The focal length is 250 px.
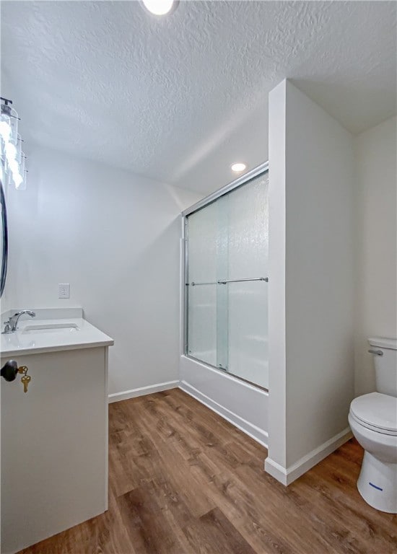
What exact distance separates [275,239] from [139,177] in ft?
5.90

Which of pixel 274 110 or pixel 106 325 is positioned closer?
pixel 274 110

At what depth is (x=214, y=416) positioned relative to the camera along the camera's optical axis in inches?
82.9

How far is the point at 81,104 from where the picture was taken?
5.31ft

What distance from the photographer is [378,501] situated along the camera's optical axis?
4.02 ft

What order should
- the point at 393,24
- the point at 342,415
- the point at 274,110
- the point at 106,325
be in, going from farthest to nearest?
the point at 106,325
the point at 342,415
the point at 274,110
the point at 393,24

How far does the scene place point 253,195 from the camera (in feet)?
7.08

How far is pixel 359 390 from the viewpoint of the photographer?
1.91 metres

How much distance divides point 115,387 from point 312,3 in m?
2.90

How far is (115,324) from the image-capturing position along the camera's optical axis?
243cm

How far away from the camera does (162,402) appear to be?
2369 mm

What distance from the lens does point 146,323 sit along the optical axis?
2.62 metres

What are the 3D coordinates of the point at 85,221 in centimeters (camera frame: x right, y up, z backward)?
(-105, 52, -231)

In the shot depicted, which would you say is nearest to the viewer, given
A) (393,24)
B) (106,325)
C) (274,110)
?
(393,24)

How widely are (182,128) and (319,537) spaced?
247 centimetres

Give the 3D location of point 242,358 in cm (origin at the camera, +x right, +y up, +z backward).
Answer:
(39, -72, -221)

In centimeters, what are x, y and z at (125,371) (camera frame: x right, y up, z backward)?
(-72, -93, -247)

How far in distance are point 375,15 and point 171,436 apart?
2.62 metres

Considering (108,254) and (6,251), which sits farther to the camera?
(108,254)

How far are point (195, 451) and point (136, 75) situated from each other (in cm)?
233

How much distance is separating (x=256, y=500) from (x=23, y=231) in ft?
7.85

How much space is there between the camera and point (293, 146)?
57.9 inches

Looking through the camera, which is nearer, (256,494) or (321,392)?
(256,494)
